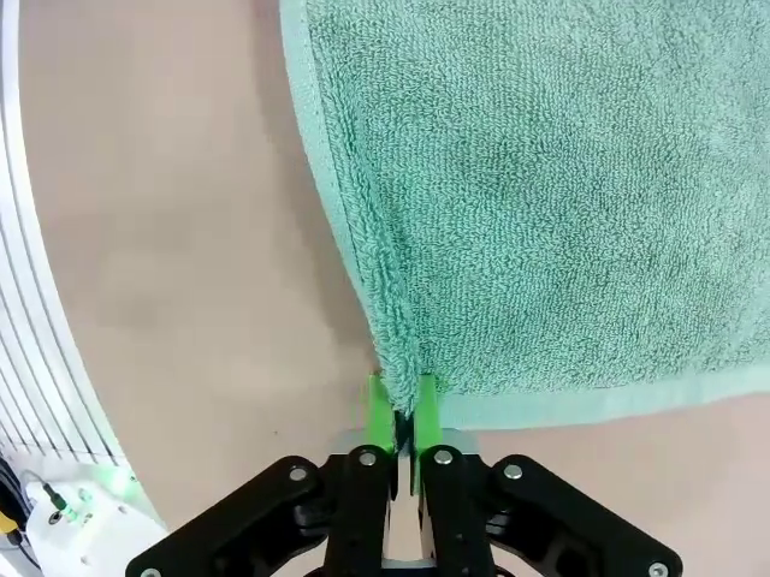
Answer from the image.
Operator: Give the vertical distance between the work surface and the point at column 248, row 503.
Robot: approximately 7.1 cm
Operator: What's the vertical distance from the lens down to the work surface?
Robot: approximately 13.1 cm
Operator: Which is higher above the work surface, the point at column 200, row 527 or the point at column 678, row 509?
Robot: the point at column 200, row 527
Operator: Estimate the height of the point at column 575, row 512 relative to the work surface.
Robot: approximately 7.5 cm
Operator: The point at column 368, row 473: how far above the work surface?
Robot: approximately 6.1 cm
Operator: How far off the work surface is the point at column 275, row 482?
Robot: approximately 6.4 cm
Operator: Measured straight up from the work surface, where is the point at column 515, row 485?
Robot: approximately 6.5 cm
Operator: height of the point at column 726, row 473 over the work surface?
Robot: approximately 0.0 cm
